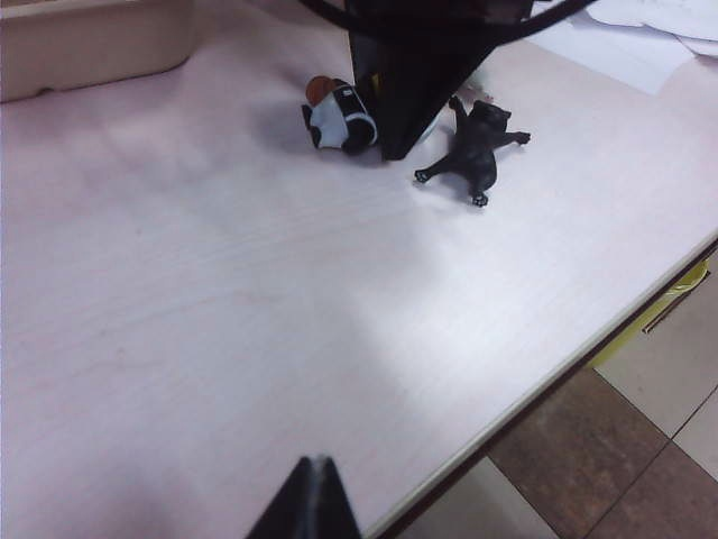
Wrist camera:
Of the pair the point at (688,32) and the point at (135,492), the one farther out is the point at (688,32).
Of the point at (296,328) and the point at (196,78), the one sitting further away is the point at (196,78).
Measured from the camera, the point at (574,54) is 31.4 cm away.
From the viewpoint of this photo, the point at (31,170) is 21.9 cm away.
